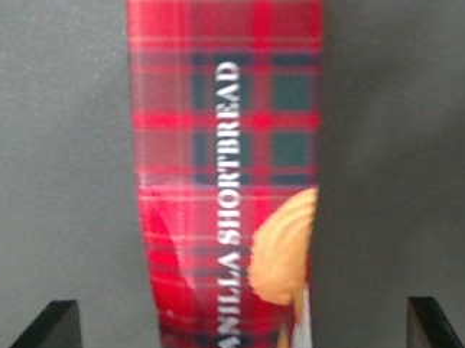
fingertips—the box seen at 226,201 distance? Roughly is fine. 2 in.
